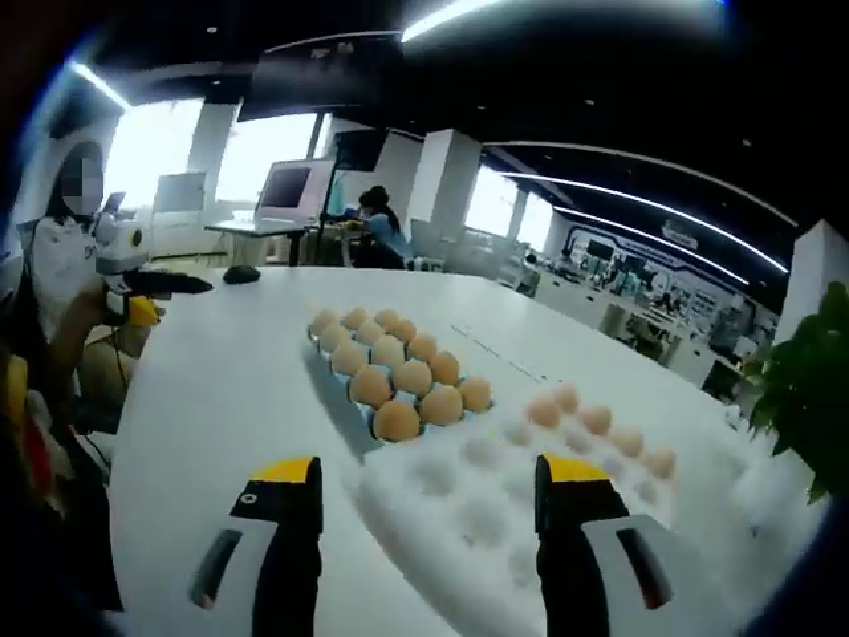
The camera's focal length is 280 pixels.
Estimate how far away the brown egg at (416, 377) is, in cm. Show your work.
Physical size ≈ 4.2 cm
Edge pixels: (393, 370), (432, 383)
Size in the image = √((432 - 393)² + (383 - 370)²) = 41 px
Distance = focal length × physical size / size in the image = 280 × 4.2 / 41 = 28.7 cm
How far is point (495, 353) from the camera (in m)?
0.499
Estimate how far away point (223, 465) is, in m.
0.165
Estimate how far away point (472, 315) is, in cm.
68.3
